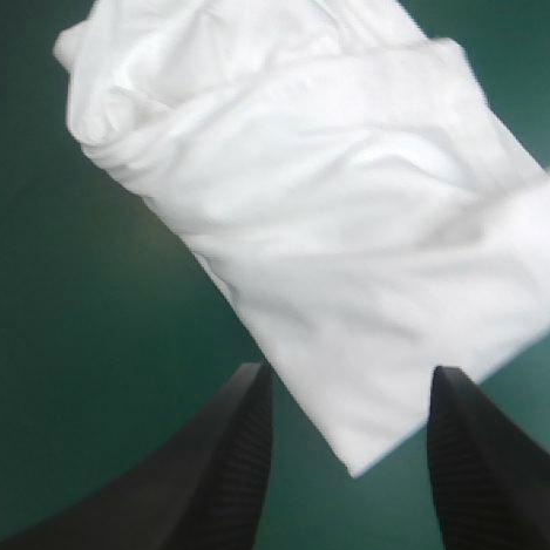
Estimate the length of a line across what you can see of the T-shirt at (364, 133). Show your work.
Real size: about 17.4 cm
Endpoints: (204, 268), (463, 52)
Size in the image = sqrt((463 - 204)^2 + (268 - 52)^2) = 337 px
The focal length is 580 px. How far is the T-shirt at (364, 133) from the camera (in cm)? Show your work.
Distance from the camera = focal length * real size / size in the image = 580 * 17.4 / 337 = 29.9 cm
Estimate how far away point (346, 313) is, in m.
0.274
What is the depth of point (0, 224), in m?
0.347
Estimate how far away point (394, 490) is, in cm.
27.4
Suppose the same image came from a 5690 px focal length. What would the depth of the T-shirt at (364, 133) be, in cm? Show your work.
Distance from the camera = focal length * real size / size in the image = 5690 * 17.4 / 337 = 293.8 cm
